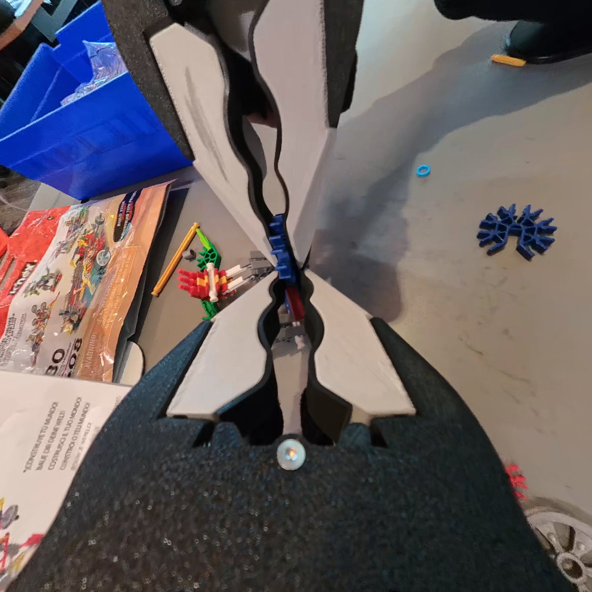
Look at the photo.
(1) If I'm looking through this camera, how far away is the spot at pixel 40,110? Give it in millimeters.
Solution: 345
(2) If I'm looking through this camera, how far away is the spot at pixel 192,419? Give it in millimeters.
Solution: 62
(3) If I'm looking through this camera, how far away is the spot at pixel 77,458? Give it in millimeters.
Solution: 105
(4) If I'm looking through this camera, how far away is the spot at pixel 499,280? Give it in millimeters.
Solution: 154
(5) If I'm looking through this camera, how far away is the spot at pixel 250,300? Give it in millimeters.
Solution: 105
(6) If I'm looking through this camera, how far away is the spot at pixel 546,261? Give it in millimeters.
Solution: 148
